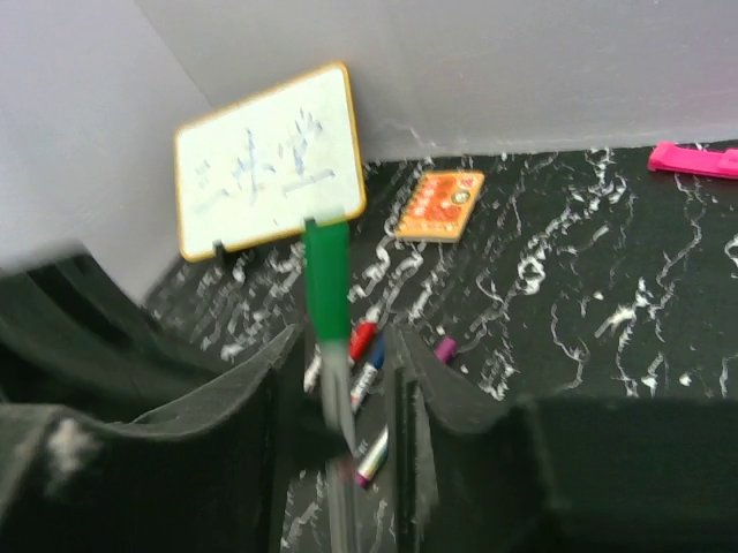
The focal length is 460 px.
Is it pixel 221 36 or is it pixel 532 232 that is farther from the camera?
pixel 221 36

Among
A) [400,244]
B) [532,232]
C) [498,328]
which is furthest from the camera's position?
[400,244]

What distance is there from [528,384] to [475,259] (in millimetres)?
147

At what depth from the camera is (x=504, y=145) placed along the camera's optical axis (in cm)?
55.5

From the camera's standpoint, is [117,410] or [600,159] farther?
[600,159]

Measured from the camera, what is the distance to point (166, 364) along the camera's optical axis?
151mm

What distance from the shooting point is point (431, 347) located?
0.12 metres

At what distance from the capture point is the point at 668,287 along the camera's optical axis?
1.148 feet

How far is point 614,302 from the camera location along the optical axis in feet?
1.19

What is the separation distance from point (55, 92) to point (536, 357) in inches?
27.05

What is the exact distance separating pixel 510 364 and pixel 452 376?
0.29 m

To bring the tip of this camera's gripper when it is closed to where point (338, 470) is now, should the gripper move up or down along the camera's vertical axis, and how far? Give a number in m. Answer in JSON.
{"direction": "down", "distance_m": 0.048}

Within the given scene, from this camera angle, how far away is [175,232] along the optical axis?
2.498 ft

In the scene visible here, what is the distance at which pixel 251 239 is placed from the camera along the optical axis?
609 mm

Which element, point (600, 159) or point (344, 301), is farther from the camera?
point (600, 159)

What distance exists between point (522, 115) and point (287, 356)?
49.1cm

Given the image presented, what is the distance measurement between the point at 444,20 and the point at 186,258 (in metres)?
0.46

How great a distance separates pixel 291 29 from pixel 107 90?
0.957 feet

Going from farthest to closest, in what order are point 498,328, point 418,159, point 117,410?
point 418,159
point 498,328
point 117,410

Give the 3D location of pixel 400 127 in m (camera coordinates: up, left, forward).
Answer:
(0.212, -0.043, 0.624)

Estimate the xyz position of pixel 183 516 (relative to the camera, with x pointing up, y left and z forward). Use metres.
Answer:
(-0.033, 0.026, 0.063)

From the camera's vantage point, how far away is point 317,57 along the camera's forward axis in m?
0.60

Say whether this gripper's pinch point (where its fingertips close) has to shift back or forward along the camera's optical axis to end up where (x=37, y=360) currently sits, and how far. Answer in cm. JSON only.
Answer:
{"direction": "back", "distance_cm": 2.7}

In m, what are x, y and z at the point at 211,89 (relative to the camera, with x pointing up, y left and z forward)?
(0.320, 0.264, 0.752)

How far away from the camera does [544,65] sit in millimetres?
467

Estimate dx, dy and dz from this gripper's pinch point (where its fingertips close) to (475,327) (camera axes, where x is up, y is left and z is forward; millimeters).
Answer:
(-25, -102, 254)

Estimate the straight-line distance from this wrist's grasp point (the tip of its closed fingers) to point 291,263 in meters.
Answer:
0.45
